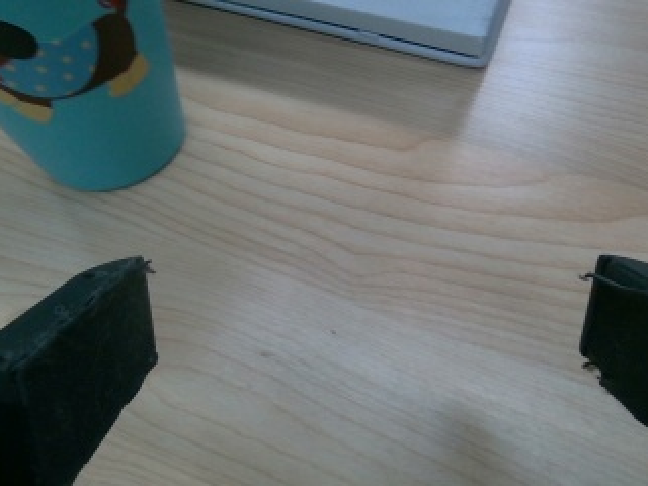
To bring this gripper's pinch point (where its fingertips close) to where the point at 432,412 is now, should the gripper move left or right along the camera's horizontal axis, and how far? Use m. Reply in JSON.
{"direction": "right", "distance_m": 0.021}

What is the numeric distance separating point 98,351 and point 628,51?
26.4 centimetres

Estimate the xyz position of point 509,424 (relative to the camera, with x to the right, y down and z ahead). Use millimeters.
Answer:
(53, 51, 123)

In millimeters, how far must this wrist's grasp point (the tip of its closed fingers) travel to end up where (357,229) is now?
49

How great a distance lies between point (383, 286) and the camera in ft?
0.484

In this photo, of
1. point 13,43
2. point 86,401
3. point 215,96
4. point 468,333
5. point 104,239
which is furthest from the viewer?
point 215,96

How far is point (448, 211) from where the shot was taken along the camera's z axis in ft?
0.539

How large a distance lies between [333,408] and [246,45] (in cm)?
18.0

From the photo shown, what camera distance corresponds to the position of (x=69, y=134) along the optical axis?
0.141 metres

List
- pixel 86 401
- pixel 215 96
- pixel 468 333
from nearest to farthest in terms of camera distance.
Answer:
1. pixel 86 401
2. pixel 468 333
3. pixel 215 96

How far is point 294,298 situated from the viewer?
14.6 cm

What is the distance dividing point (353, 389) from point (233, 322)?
43 mm

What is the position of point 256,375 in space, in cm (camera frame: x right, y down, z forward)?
(-2.0, 4.0, 13.2)

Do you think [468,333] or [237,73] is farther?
[237,73]

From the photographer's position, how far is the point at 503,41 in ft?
0.727

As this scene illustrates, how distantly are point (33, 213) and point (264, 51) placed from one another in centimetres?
12.8

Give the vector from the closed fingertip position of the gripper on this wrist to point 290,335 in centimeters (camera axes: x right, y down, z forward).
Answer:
(-2.1, 2.3, 2.7)

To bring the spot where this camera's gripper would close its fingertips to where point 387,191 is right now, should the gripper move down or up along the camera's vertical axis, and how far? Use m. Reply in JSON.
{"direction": "up", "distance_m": 0.026}

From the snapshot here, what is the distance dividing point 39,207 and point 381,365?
0.140 m

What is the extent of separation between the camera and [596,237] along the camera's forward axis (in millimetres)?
157

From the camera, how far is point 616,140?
18.3cm

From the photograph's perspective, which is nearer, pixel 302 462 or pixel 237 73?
pixel 302 462

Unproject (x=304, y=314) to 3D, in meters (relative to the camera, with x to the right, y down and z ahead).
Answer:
(-0.006, 0.023, 0.143)

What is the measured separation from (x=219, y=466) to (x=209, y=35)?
0.202 metres

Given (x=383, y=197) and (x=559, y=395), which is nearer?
(x=559, y=395)

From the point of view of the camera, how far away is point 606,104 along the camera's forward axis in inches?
7.69

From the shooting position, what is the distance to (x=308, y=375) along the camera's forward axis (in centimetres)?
13.2
